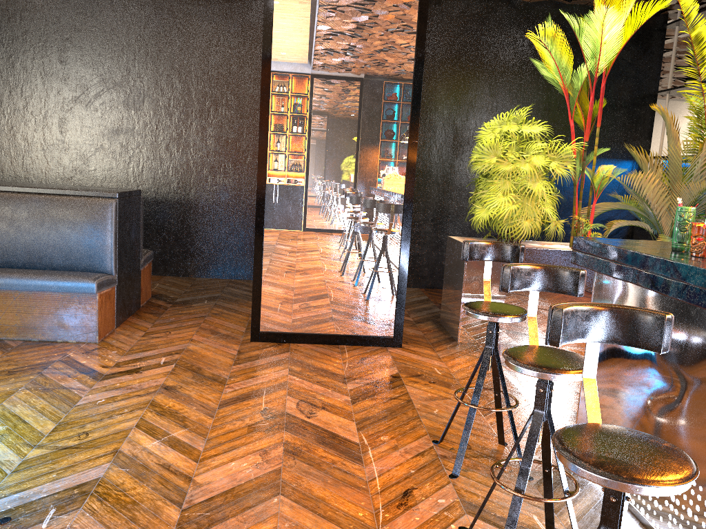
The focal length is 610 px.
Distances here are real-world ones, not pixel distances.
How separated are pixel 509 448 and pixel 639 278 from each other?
1255 millimetres

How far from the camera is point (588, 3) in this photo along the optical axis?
7448mm

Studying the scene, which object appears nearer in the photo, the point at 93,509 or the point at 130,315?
the point at 93,509

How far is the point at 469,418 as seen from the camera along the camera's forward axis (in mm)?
2999

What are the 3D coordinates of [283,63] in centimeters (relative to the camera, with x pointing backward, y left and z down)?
(-470, 53, -155)

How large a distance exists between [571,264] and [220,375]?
3.15 meters

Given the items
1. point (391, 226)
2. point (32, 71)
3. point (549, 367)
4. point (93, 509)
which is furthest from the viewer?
point (32, 71)

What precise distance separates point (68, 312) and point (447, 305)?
327cm

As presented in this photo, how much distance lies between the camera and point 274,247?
4.91 metres

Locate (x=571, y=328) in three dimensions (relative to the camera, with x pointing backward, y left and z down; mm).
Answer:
(-1617, -577, 169)

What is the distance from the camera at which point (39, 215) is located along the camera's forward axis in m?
4.84

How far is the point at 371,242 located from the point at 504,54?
3.90 meters

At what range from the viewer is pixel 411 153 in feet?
16.0

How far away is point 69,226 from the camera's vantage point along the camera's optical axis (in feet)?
16.0

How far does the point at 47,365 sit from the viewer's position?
413 centimetres

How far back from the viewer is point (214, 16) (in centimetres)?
719

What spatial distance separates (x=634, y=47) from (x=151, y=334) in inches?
263

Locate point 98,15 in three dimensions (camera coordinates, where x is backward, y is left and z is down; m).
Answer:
(-7.08, 2.95, -2.89)

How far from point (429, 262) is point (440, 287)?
36 centimetres

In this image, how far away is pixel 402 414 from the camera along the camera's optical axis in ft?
12.1

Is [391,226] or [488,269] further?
[391,226]

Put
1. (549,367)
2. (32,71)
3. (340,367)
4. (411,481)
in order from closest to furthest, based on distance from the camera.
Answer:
(549,367), (411,481), (340,367), (32,71)

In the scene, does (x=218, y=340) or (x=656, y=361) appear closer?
(x=656, y=361)
